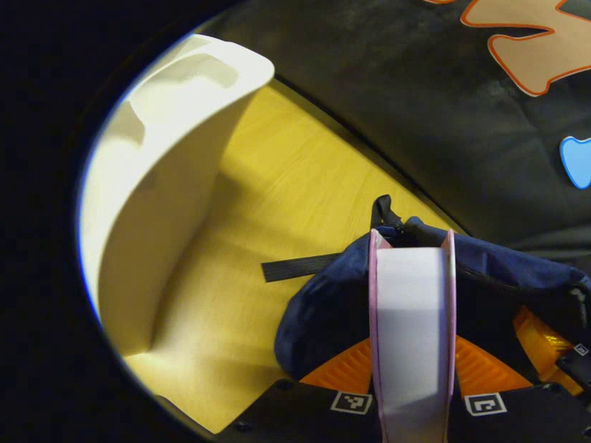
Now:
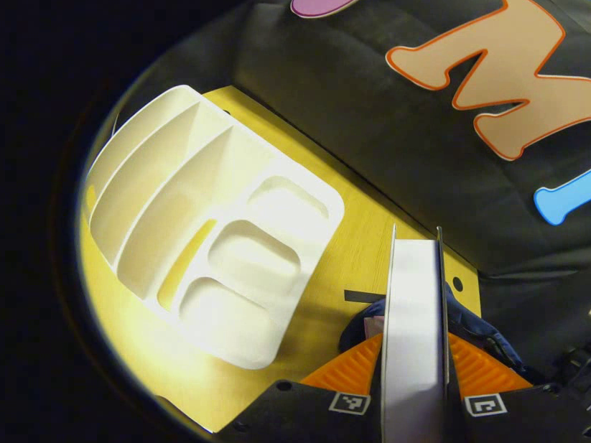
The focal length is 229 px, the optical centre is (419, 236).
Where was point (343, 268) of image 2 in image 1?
[301, 225]
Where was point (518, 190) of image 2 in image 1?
[540, 137]
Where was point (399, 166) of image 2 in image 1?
[390, 97]
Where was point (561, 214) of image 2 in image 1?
[588, 175]
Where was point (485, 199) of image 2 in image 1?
[499, 146]
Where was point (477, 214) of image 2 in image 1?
[489, 167]
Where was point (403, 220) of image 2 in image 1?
[393, 176]
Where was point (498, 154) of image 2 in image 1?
[518, 86]
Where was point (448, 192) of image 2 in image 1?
[452, 133]
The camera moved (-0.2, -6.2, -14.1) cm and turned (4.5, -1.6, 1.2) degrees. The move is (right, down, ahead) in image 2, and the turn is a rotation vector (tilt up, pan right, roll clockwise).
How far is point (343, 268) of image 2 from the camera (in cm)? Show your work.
Match in image 1: (301, 225)
Lens distortion: too large to triangulate
Estimated depth ≈ 41.7 cm
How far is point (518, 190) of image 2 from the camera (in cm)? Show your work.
Match in image 1: (540, 137)
Lens distortion: too large to triangulate
Estimated depth ≈ 49.8 cm
